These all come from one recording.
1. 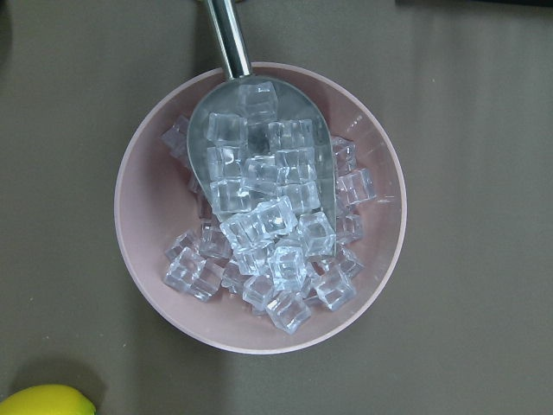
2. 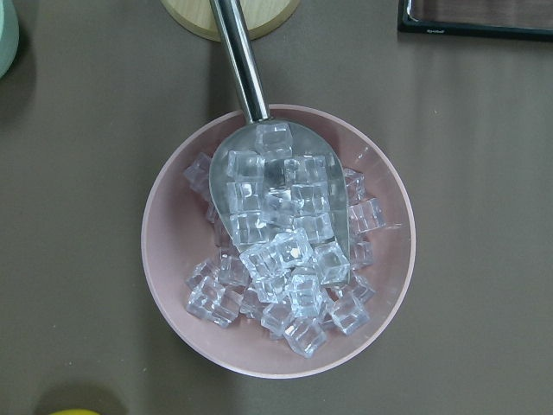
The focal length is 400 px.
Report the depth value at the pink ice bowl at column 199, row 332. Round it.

31 centimetres

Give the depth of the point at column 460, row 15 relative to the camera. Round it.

37 centimetres

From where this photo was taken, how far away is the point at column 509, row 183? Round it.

38 centimetres

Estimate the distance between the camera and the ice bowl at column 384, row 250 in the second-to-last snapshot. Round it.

29 centimetres

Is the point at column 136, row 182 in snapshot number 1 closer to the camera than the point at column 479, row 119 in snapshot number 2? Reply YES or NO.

YES

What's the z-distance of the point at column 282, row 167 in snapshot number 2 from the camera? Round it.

30 centimetres

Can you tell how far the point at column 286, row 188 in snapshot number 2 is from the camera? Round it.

30 centimetres

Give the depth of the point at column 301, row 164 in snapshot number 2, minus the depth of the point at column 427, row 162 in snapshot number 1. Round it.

-7 centimetres

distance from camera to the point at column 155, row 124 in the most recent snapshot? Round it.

38 centimetres

